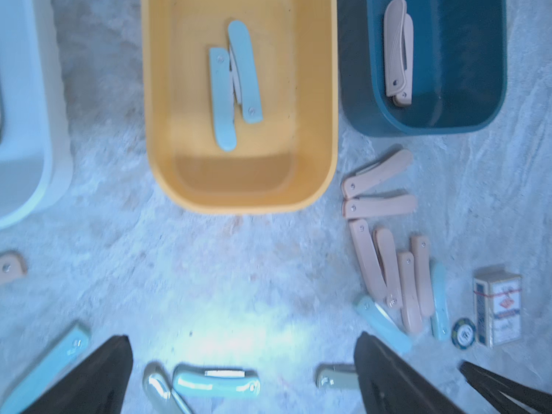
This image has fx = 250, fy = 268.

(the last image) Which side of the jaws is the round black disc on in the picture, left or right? Right
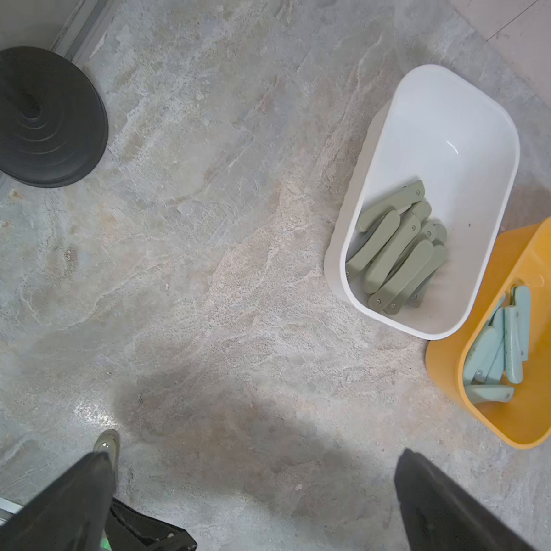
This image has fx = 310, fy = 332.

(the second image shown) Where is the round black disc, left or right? Left
